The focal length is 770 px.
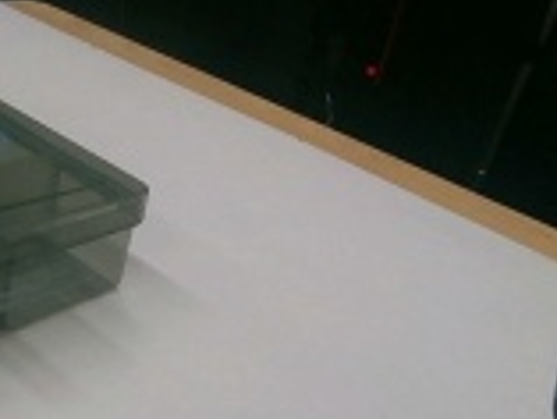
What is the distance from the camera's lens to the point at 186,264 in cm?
34.8

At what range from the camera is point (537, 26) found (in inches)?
72.37

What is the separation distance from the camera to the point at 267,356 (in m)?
0.301

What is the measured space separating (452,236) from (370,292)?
9.9 centimetres

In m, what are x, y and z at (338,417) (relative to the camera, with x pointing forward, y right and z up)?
(0.281, 0.020, -0.074)

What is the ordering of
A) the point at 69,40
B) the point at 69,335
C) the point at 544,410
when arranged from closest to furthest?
the point at 69,335 < the point at 544,410 < the point at 69,40

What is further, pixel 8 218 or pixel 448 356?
pixel 448 356

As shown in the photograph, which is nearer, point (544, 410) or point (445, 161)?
point (544, 410)

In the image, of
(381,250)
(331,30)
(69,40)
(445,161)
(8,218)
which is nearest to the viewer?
(8,218)

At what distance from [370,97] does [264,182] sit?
1.756 metres

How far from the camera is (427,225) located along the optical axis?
452 mm

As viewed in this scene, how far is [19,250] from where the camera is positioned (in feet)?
0.813

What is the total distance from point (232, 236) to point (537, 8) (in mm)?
1627

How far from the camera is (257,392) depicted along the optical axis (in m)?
0.280

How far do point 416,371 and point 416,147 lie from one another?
1.797m

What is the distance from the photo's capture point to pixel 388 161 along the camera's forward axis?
59.0 centimetres

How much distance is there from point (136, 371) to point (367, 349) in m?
0.100

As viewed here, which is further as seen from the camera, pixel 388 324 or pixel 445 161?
pixel 445 161

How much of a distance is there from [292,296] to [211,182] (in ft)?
0.356

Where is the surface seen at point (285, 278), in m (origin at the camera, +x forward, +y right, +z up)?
(0.358, 0.002, -0.032)

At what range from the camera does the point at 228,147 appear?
48.3 cm

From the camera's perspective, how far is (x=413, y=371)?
31.9 centimetres

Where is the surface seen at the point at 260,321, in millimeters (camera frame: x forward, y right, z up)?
(323, -8, -46)
